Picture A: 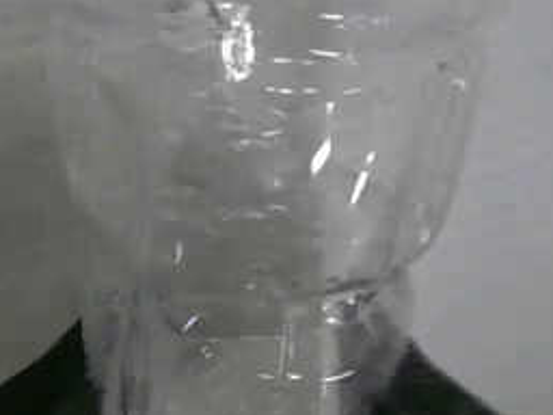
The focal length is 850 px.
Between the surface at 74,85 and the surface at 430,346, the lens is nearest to the surface at 74,85.
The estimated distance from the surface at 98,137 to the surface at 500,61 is 0.074 metres.
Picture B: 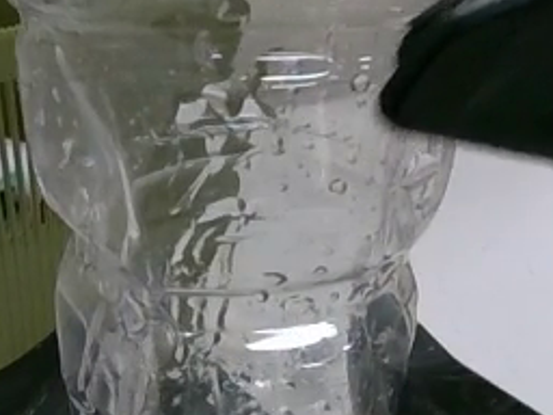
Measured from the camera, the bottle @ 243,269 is 0.093 metres away.
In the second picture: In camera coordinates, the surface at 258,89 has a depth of 0.087 metres.
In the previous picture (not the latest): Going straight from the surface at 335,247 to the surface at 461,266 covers 0.034 metres.
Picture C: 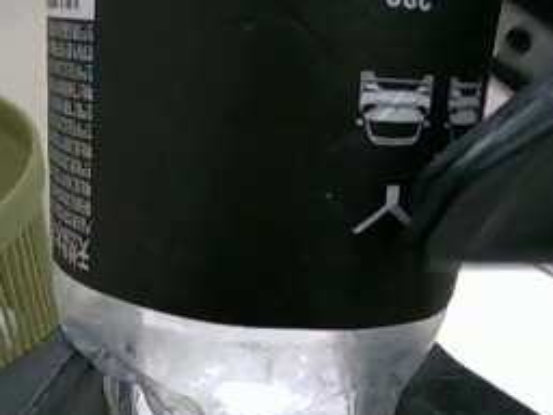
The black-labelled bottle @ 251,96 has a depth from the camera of 0.090 metres.
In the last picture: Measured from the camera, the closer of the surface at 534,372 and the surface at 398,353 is the surface at 398,353.
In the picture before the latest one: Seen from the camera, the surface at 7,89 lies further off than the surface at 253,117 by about 0.223 metres.
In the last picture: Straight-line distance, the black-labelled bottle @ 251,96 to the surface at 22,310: 0.322 metres.
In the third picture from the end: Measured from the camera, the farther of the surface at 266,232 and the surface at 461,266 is the surface at 461,266.
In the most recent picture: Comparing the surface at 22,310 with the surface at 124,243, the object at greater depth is the surface at 22,310.
